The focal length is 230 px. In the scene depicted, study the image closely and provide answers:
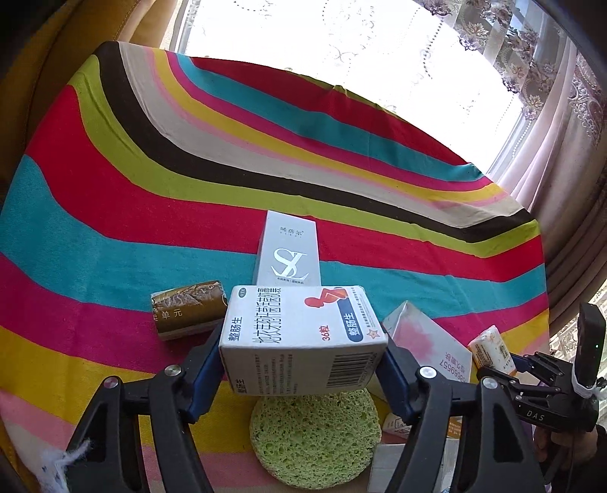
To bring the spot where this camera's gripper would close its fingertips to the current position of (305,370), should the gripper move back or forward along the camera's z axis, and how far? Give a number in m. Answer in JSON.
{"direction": "back", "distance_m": 0.043}

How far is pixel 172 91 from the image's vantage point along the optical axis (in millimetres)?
236

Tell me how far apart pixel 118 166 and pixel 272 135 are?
28.0 cm

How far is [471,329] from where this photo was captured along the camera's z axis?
0.222 metres

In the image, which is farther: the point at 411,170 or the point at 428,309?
the point at 411,170

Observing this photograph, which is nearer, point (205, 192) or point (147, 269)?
point (147, 269)

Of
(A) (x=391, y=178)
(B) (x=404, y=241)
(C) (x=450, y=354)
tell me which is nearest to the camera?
(C) (x=450, y=354)

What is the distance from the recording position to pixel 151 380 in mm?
63

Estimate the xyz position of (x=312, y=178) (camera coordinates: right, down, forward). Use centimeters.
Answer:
(1.8, -12.3, 33.1)

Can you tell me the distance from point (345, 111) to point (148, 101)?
1.257 ft

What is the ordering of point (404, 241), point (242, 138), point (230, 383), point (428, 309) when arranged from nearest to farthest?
point (230, 383)
point (428, 309)
point (404, 241)
point (242, 138)

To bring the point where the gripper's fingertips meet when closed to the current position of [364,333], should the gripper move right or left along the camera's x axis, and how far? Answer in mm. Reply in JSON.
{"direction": "right", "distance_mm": 26}

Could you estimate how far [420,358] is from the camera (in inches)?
5.19

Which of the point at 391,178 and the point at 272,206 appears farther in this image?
the point at 391,178

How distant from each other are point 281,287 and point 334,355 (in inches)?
1.66

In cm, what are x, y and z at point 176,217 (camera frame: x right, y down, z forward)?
(-11.4, -4.2, 19.4)

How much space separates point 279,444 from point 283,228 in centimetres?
14.3

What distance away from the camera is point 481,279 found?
0.320m

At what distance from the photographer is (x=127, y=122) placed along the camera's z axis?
16.3 cm

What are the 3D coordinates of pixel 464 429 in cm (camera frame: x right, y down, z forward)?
(5.9, 6.0, 5.1)

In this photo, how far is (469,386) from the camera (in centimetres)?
6.3

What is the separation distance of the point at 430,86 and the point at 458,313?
54.0 cm

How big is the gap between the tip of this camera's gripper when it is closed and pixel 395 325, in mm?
71

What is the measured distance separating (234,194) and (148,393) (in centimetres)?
22.3

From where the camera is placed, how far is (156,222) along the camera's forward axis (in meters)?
0.181

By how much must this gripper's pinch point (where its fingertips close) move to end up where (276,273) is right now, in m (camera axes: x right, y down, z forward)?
(-0.014, -0.028, 0.011)

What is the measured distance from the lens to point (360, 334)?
0.087 meters
